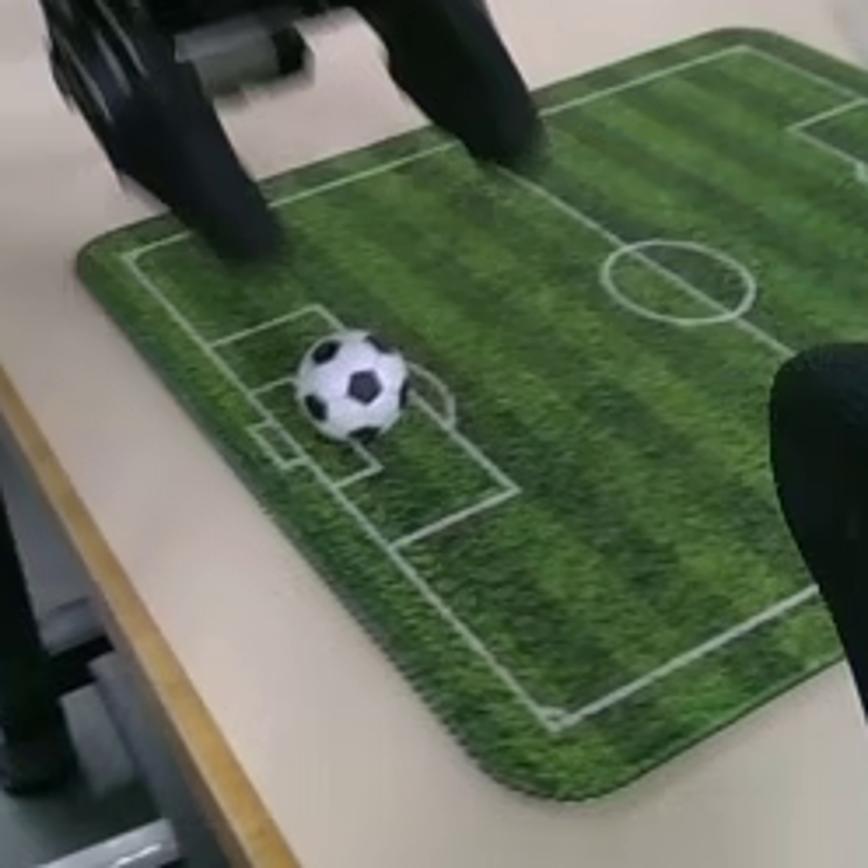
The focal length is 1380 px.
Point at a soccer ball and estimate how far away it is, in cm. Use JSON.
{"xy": [355, 386], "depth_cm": 28.2}
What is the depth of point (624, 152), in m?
0.375
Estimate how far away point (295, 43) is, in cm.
29.6
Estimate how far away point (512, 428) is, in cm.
28.3
